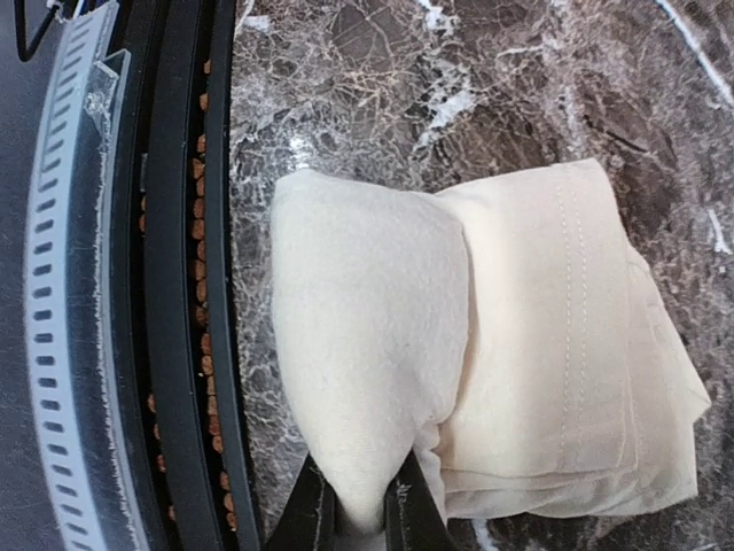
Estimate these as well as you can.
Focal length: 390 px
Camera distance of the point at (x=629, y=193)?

10.9 centimetres

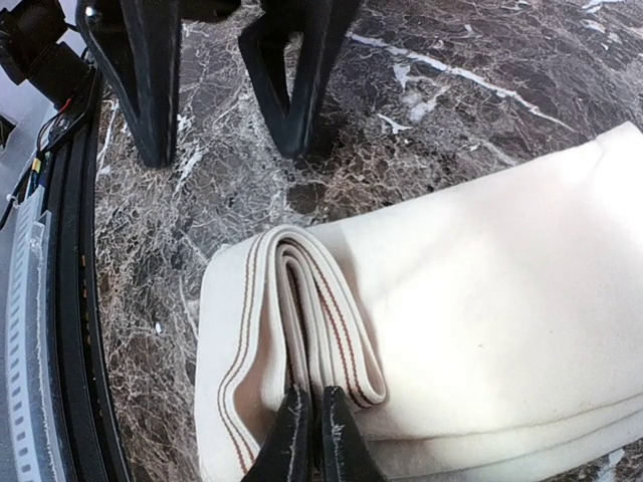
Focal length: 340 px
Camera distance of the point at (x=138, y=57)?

8.1 centimetres

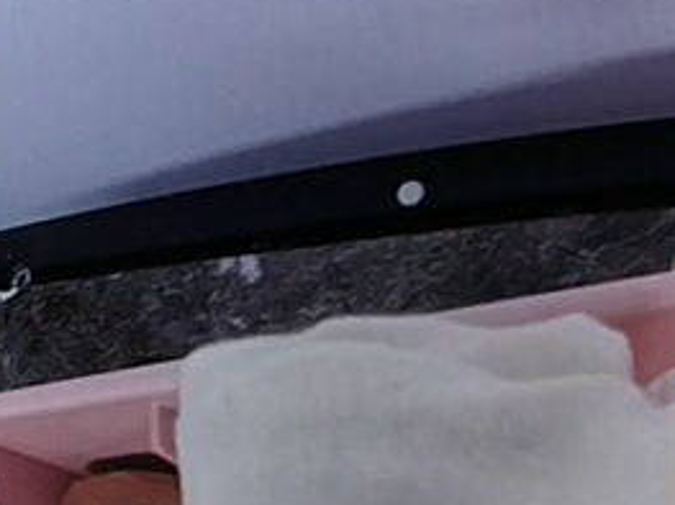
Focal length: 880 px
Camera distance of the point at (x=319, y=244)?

27.5 centimetres

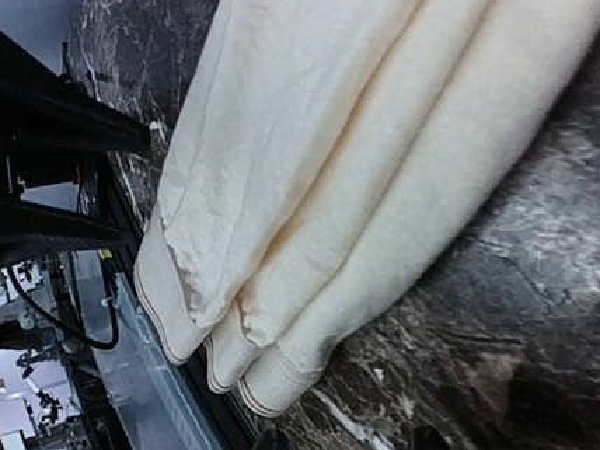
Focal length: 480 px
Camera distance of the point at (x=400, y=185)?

8.1 centimetres

